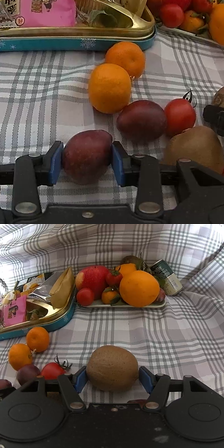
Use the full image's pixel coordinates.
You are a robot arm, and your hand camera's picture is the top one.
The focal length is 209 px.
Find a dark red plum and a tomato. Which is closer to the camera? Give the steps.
Dark red plum: pixel (86, 155), depth ~ 13.1 cm
Tomato: pixel (179, 112), depth ~ 17.7 cm
Compare the depths: 13.1 < 17.7
Closer to the camera: dark red plum
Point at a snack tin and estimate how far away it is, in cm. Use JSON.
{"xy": [36, 45], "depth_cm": 21.5}
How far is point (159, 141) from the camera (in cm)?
18.4
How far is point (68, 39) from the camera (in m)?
0.214
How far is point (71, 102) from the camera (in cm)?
19.4
